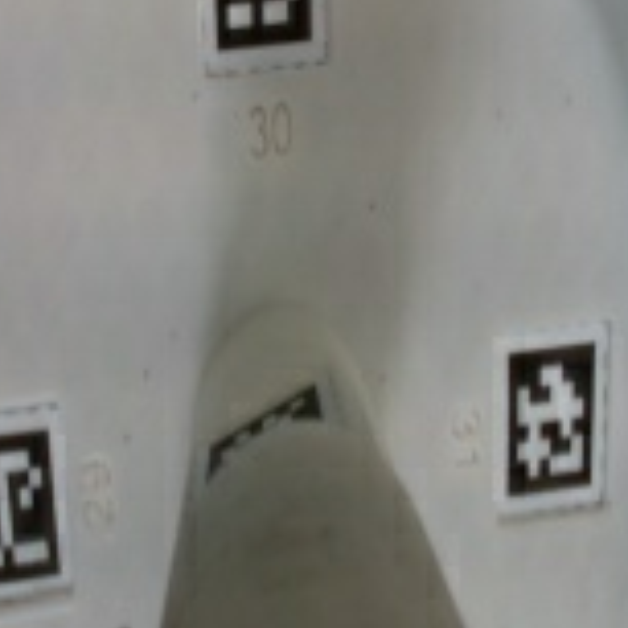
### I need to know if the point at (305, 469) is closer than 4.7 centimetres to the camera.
No

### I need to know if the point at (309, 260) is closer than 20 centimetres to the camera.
Yes

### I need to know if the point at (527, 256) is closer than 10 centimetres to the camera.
No

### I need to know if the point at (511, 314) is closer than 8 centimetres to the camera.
No

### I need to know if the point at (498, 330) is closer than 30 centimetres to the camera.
Yes

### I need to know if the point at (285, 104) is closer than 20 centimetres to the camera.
Yes

